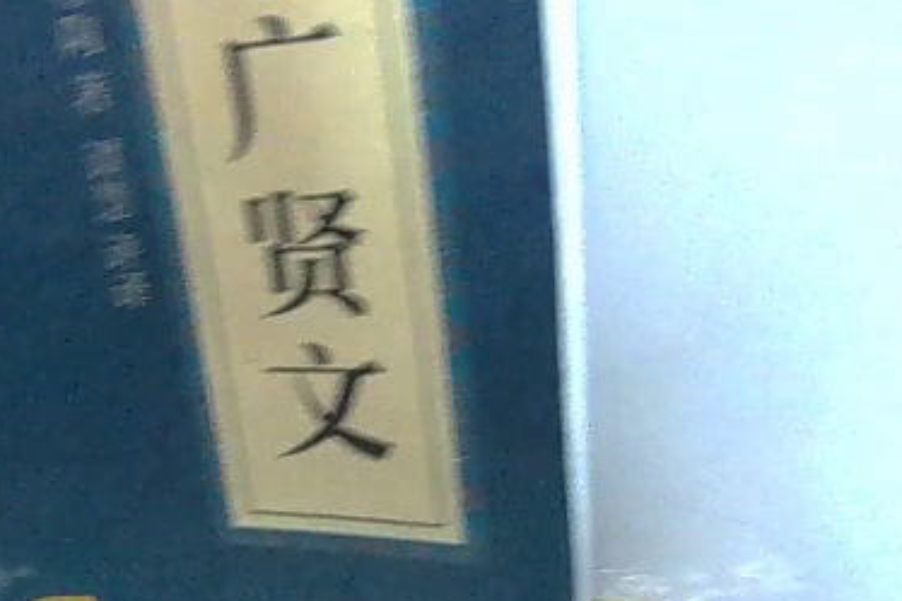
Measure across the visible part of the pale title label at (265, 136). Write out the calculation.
True span ~ 3.0 cm
Opposite edges: (167, 150), (421, 116)
Span in pixels = sqrt((421 - 167)**2 + (150 - 116)**2) = 256 px
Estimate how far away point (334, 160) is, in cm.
10.3
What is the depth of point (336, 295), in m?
0.11
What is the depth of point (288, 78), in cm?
10.2
